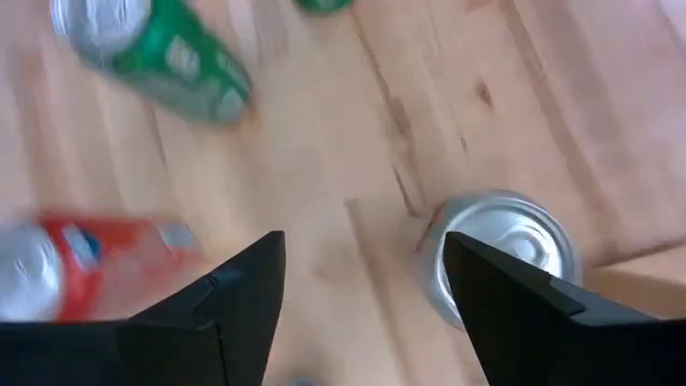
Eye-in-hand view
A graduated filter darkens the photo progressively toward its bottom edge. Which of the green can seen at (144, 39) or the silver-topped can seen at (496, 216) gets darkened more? The silver-topped can.
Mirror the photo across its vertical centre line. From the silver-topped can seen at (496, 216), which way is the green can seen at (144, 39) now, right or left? Right.
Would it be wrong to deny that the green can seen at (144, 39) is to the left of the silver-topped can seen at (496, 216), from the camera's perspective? Yes.
